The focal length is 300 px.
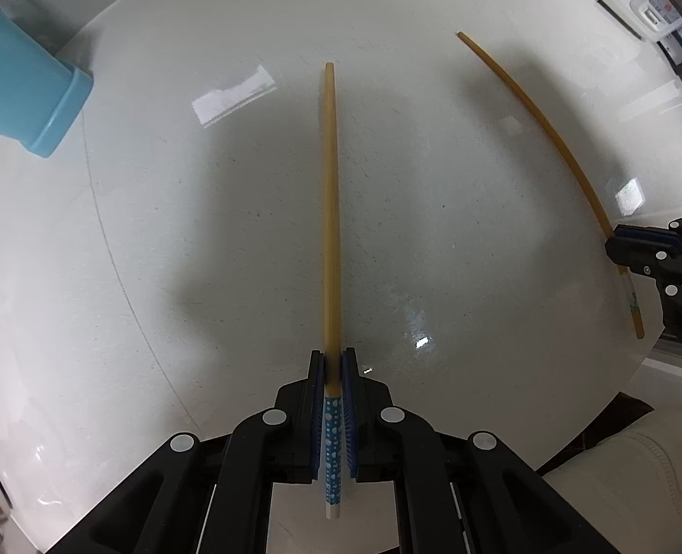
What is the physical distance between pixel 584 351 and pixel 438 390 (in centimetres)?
11.6

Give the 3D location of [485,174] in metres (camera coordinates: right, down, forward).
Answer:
(0.081, -0.058, 0.147)

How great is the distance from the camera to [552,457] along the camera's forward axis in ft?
0.478

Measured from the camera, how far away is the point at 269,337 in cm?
14.3

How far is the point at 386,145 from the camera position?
0.146 metres

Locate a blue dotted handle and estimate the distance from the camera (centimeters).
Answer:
(333, 447), 11.4 centimeters

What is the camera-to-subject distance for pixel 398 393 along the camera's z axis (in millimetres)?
144

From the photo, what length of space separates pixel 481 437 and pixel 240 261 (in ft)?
0.419

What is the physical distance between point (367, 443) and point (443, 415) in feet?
0.311

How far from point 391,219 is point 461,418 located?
0.116 m

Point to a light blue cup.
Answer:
[20,100]

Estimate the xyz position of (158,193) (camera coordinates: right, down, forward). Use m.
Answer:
(-0.102, -0.049, 0.142)

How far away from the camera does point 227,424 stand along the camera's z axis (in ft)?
0.464

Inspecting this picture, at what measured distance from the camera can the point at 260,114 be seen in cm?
14.4

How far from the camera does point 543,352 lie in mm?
147

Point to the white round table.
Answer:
(188, 262)

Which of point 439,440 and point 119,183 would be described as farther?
point 119,183

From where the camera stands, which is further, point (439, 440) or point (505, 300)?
point (505, 300)

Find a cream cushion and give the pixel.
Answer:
[622,484]

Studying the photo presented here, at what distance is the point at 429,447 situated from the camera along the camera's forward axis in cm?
6.4

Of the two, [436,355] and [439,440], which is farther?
[436,355]
